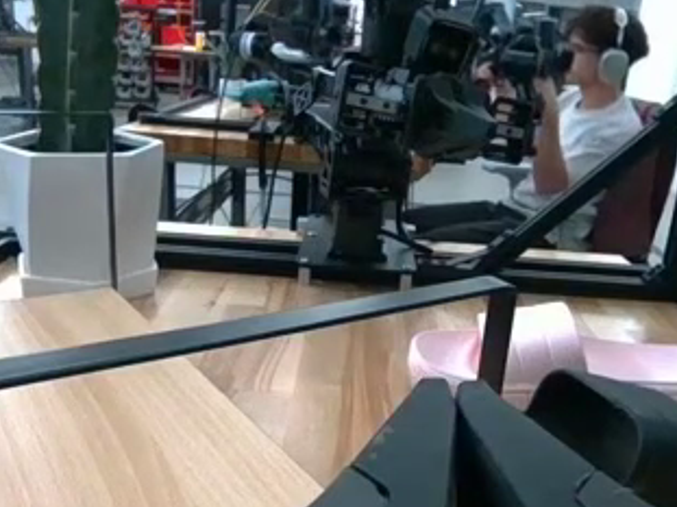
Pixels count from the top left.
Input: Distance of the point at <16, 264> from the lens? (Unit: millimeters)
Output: 756 mm.
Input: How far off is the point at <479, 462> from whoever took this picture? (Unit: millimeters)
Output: 81 mm.
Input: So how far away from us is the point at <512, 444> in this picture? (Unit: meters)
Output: 0.078 m.
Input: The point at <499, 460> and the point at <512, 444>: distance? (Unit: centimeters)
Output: 0.4 cm.
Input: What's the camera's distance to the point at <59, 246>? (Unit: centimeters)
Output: 64.3 cm.
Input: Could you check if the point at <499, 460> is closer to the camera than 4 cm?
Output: No.
